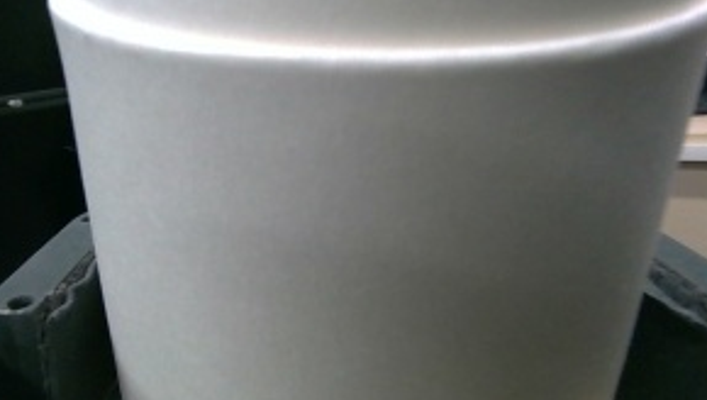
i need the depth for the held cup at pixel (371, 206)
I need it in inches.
1.8
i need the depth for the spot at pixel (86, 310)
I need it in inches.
2.8
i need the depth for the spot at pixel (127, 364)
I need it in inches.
2.5
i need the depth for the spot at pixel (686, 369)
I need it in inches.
2.9
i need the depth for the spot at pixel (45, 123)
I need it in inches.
44.5
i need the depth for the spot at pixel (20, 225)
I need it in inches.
45.0
